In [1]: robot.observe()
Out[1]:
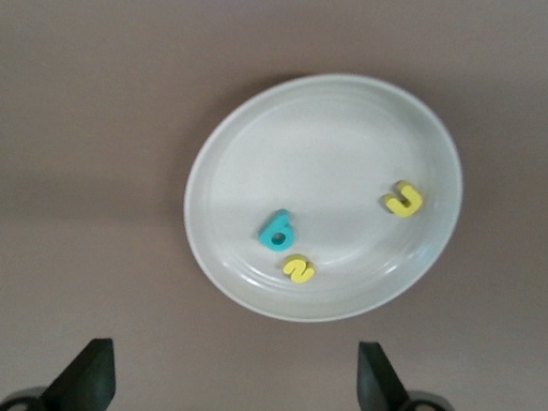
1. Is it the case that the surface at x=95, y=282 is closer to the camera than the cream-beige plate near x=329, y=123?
No.
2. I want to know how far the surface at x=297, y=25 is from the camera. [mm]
262
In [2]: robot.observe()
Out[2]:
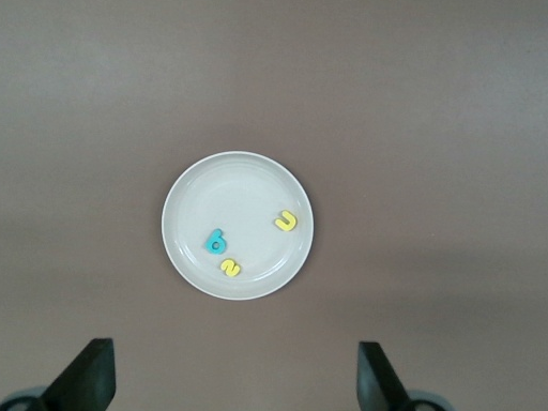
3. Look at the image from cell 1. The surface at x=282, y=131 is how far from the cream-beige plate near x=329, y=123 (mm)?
33
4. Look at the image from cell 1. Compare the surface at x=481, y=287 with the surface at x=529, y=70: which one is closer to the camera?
surface at x=529, y=70
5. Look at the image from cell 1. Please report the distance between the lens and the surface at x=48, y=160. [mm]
290
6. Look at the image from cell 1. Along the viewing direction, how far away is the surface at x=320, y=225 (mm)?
325
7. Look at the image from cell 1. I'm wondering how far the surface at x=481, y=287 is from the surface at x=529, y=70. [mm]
187
